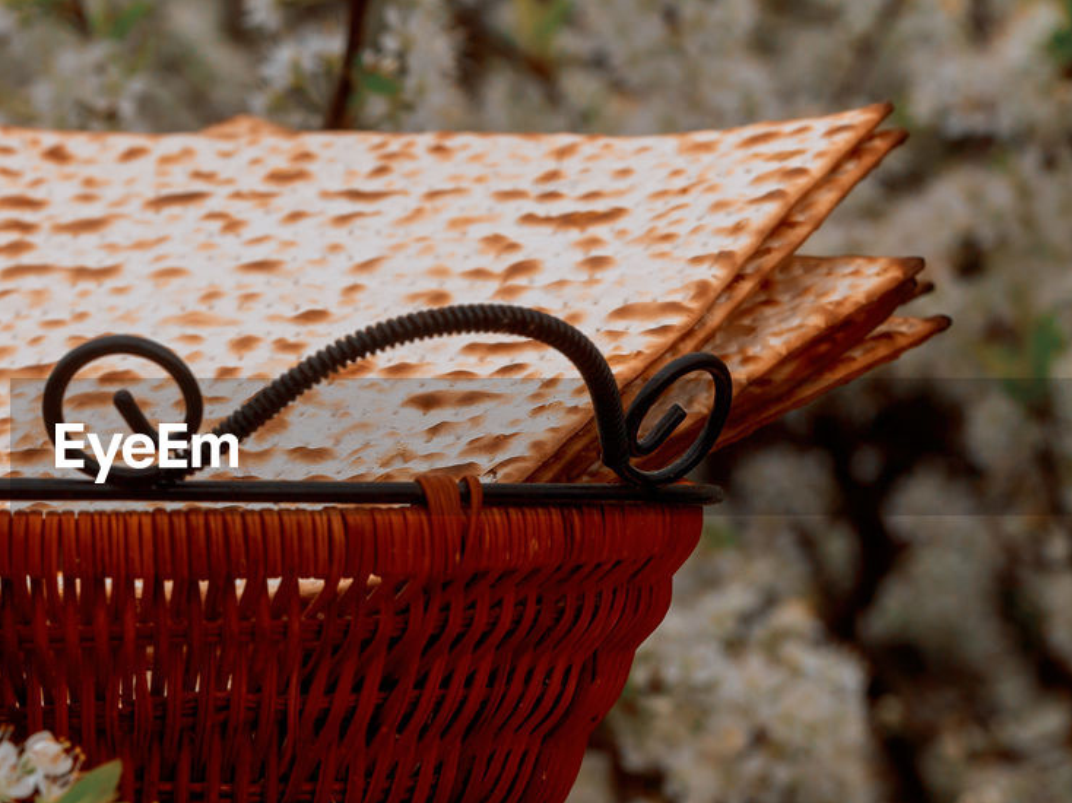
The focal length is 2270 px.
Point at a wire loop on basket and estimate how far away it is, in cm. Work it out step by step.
Location: (402, 333)
Endpoints: (48, 383), (726, 394)
Apparent size = sqrt((726 - 48)^2 + (394 - 383)^2) = 678 px
Real size: about 11.7 cm
Depth = focal length * real size / apparent size = 2270 * 11.7 / 678 = 39.2 cm
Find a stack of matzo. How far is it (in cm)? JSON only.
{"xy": [272, 297], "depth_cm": 47.1}
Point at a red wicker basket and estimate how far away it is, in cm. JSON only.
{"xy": [123, 622], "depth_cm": 37.8}
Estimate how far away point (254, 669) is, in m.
0.386
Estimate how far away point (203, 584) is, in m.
0.385
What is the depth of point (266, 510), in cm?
37.9
